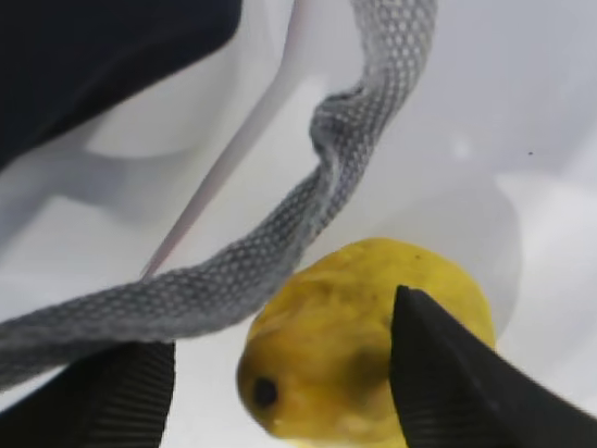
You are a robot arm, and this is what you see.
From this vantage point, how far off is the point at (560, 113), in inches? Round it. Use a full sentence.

The camera is separated from the point at (560, 113) by 7 inches.

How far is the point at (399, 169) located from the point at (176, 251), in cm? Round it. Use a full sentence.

The point at (399, 169) and the point at (176, 251) sit about 9 centimeters from each other.

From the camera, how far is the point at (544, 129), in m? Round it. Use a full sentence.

The point at (544, 129) appears at a camera distance of 0.18 meters.

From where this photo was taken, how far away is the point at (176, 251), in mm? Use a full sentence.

Seen from the camera, the point at (176, 251) lies at a depth of 207 millimeters.

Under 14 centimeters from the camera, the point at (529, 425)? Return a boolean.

True

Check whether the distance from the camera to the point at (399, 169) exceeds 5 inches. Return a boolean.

True

